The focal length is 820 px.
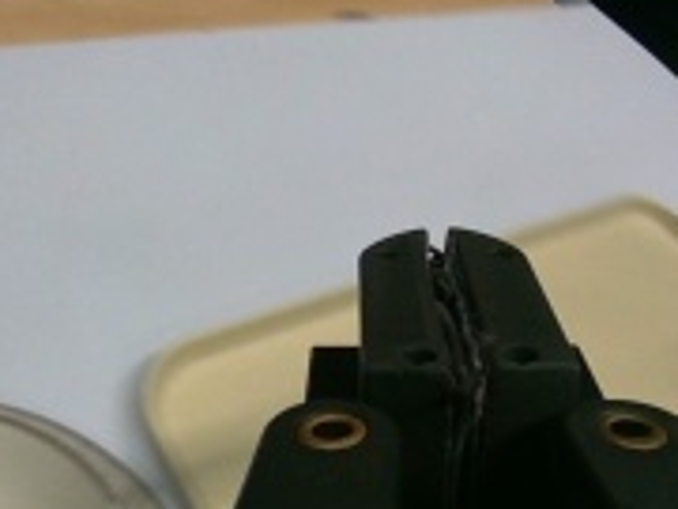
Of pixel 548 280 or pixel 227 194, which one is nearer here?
pixel 227 194

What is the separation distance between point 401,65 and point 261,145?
156 millimetres

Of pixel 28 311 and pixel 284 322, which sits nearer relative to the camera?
pixel 28 311

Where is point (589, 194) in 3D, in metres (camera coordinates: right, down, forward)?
(0.166, -0.040, 0.538)

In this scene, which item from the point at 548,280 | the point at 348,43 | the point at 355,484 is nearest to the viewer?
the point at 355,484

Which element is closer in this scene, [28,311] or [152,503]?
[152,503]

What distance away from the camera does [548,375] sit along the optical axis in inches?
3.15

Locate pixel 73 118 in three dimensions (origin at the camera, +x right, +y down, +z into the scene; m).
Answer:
(-0.138, -0.070, 0.430)

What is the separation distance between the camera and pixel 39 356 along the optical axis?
1.080ft

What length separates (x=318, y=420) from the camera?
0.075 meters

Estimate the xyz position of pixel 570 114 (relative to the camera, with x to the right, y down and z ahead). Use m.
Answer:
(0.172, -0.103, 0.605)

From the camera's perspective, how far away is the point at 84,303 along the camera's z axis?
353 millimetres

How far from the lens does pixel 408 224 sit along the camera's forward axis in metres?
0.460

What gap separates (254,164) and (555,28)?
1.202 ft

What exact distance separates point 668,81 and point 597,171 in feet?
0.647

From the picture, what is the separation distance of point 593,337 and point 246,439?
208 mm

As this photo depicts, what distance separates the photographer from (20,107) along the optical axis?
1.392 ft

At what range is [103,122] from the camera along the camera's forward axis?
1.431 ft

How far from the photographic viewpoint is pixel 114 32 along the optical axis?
1.709 feet

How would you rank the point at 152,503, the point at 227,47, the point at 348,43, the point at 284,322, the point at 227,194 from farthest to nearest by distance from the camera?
1. the point at 348,43
2. the point at 227,47
3. the point at 227,194
4. the point at 284,322
5. the point at 152,503

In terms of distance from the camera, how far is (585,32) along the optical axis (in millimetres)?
714

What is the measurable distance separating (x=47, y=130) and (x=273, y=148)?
0.120 m

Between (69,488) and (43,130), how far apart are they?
0.786ft
